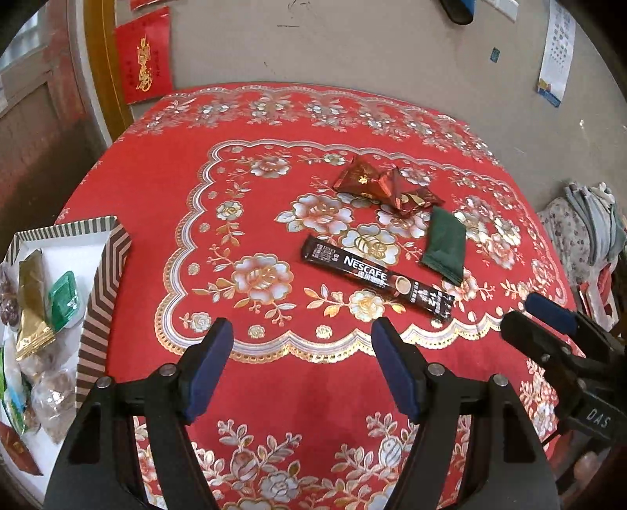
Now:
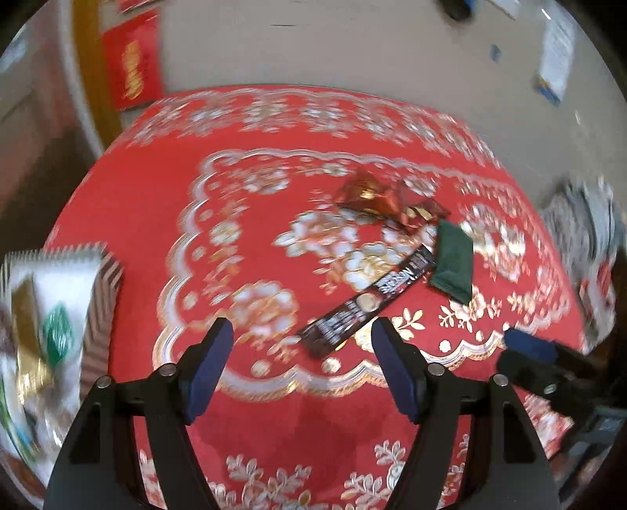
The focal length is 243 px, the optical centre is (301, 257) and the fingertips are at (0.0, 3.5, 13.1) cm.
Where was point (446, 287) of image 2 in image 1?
[437, 266]
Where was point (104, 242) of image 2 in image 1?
[115, 216]
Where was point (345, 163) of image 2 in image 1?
[345, 153]
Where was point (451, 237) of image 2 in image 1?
[444, 222]
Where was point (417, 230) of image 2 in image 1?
[410, 215]
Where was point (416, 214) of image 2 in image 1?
[410, 200]
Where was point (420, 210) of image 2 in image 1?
[414, 197]
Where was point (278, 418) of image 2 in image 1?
[271, 381]
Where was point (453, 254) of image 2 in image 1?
[445, 237]
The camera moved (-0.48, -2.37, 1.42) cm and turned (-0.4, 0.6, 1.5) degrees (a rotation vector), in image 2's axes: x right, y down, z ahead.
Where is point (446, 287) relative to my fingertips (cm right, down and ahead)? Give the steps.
Match in image 1: (437, 266)
Lens distortion: too large to triangulate
Depth by eye ≈ 19.7 cm
Right of the camera ≈ 13.6 cm
Down from the camera ≈ 2.8 cm
Offset = (right, down, depth) - fingertips = (13.6, 2.8, 19.7) - (0.0, 3.5, 13.1) = (13.6, -0.7, 6.6) cm
Between the fingers? no
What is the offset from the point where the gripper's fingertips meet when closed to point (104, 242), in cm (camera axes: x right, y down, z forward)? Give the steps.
Match in image 1: (115, 216)
Lens distortion: too large to triangulate
Depth by eye ≈ 19.7 cm
Right of the camera ≈ -21.2 cm
Down from the camera ≈ -1.6 cm
Offset = (right, down, depth) - fingertips = (-21.2, -1.6, 19.7) - (0.0, 3.5, 13.1) = (-21.2, -5.1, 6.6) cm
Between the fingers? no
